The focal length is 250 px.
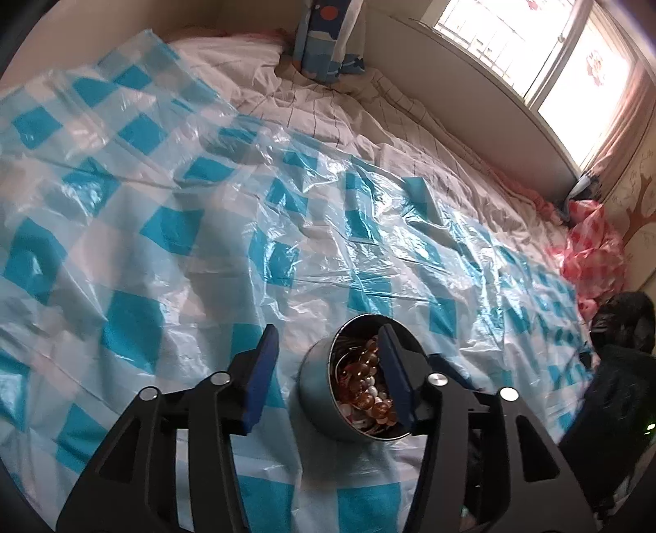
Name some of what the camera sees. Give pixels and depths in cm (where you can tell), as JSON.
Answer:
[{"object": "striped white quilt", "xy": [328, 110], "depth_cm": 56.3}, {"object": "round metal tin", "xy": [315, 383], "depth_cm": 15.5}, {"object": "black bag", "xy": [627, 320]}, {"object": "sheet", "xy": [163, 229], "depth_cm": 20.3}]

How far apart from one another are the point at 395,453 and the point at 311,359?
11.6cm

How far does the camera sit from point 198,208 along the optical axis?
0.755 ft

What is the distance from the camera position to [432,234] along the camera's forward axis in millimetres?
416

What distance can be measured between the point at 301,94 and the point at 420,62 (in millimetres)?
539

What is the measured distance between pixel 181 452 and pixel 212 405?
4.24 inches

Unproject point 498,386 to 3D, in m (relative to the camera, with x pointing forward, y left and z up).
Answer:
(0.240, -0.220, -0.151)

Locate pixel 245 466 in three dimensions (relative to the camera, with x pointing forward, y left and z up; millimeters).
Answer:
(120, 52, -130)

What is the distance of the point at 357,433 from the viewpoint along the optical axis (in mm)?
133

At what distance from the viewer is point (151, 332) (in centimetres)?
14.6

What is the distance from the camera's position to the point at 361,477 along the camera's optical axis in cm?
14.6

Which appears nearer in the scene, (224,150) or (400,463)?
(400,463)

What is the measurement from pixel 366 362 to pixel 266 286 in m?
0.104

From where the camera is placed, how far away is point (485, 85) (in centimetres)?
67.2

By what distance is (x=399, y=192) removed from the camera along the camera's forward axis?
0.446 meters

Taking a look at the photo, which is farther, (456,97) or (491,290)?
(456,97)

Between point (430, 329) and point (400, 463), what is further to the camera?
point (430, 329)

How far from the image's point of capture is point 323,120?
0.514 metres
